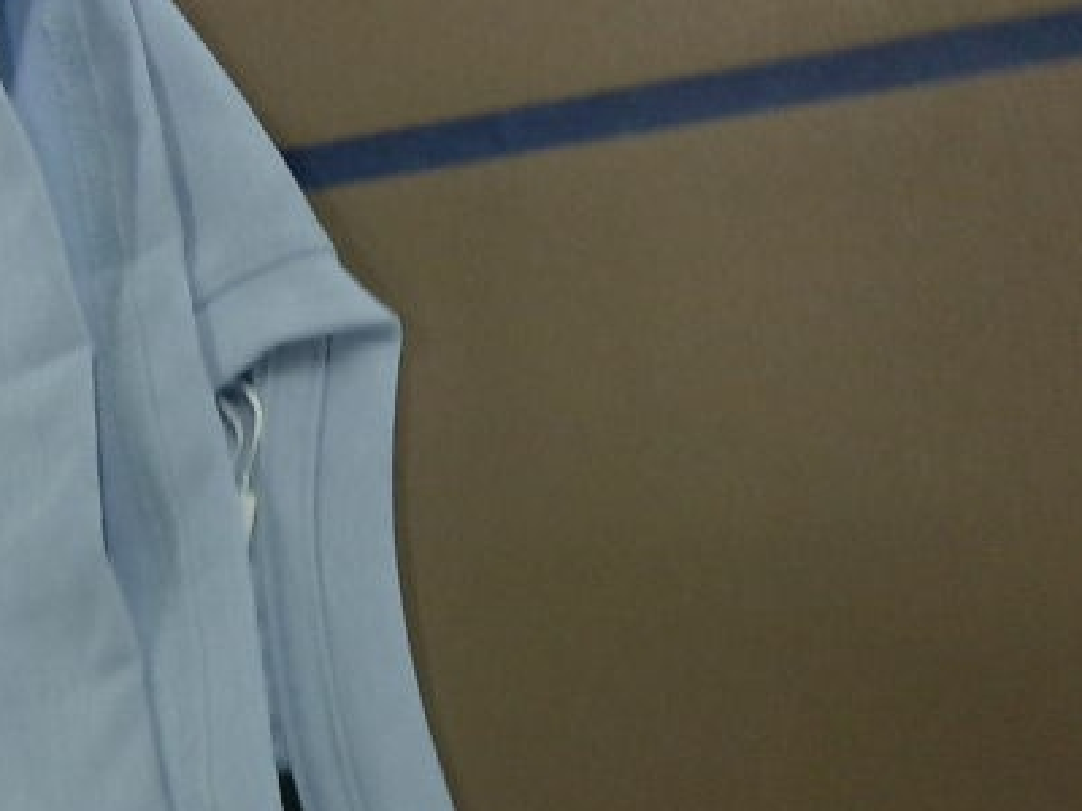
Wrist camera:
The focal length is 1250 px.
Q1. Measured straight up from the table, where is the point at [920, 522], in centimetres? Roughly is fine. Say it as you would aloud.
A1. Zero centimetres.

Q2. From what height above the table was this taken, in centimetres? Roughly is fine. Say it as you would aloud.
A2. Twenty-two centimetres.

